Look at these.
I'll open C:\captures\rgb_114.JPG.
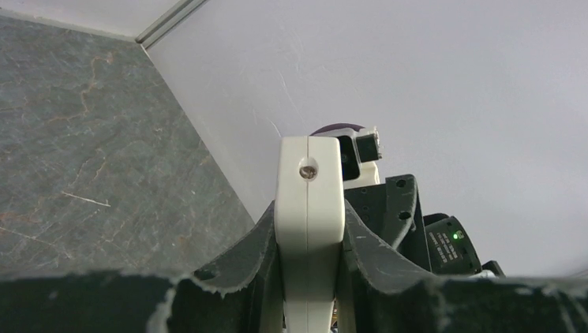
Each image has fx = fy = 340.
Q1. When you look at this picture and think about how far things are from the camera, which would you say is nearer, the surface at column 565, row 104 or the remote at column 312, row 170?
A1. The remote at column 312, row 170

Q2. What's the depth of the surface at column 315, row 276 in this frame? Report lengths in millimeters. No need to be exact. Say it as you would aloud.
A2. One hundred seventeen millimetres

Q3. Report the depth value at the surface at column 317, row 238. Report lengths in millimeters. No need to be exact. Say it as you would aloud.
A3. One hundred three millimetres

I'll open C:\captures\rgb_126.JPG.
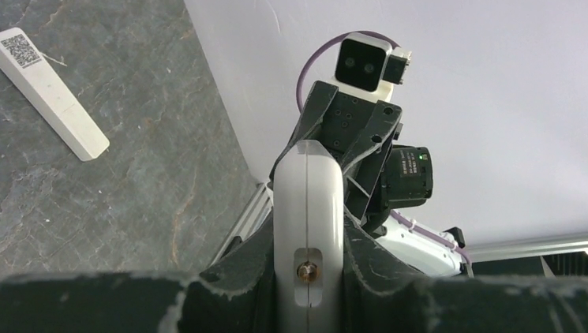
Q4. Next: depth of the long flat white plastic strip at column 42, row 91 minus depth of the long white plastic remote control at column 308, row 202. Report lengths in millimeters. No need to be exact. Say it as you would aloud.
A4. Two hundred eighty-seven millimetres

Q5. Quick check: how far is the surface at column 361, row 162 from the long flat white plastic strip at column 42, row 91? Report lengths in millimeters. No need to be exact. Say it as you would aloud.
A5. Three hundred forty-one millimetres

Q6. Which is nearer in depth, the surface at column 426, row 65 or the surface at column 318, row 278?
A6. The surface at column 318, row 278

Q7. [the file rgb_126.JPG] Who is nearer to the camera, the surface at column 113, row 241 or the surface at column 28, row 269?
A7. The surface at column 28, row 269

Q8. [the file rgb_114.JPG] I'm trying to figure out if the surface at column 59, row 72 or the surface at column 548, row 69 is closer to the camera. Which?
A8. The surface at column 59, row 72

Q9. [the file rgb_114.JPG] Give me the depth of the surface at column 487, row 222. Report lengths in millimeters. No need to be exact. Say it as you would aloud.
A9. Seven hundred sixty-eight millimetres

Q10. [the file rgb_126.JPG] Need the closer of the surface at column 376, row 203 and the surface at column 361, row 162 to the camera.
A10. The surface at column 361, row 162

